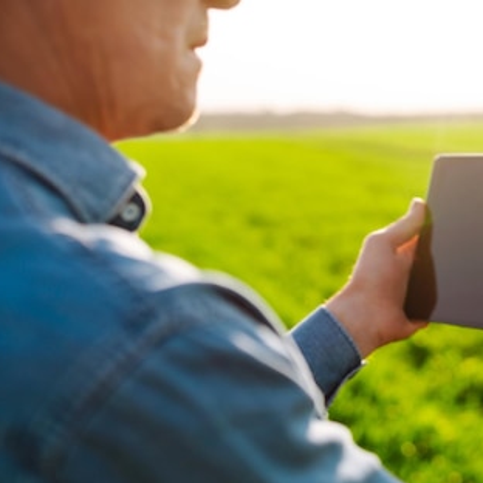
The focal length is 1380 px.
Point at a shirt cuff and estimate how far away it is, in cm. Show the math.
Position in the image: (327, 350)
Edges: (311, 313), (339, 387)
Apparent span = √((339 − 311)² + (387 − 313)²) = 79 px
True span ≈ 7.0 cm
Distance from the camera = focal length × true span ÷ apparent span = 1380 × 7.0 ÷ 79 = 122.3 cm
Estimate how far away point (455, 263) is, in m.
1.30
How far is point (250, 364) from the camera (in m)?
0.76
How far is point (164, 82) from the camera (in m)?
0.93
